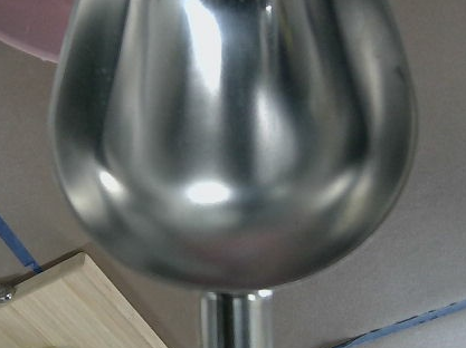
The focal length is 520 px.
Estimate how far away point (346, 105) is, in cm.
11.1
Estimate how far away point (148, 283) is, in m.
0.401
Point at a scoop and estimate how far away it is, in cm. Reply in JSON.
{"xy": [234, 123], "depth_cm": 10.3}
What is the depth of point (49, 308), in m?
0.384
